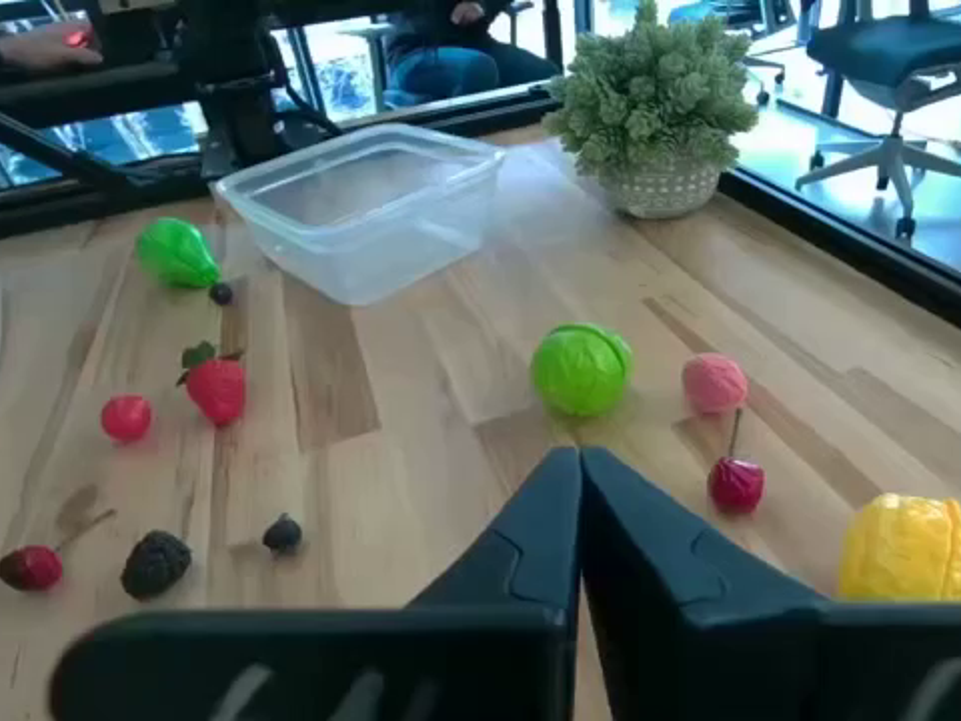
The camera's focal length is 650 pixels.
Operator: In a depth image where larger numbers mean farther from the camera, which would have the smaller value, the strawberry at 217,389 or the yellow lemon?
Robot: the yellow lemon
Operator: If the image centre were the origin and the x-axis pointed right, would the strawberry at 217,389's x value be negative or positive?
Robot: negative
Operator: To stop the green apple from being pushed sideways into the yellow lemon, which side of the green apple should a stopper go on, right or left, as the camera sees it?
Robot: right
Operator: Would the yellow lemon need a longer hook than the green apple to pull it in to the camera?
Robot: no
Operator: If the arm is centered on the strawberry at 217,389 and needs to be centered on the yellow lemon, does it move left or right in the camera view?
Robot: right
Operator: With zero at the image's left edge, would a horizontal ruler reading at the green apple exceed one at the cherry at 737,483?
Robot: no
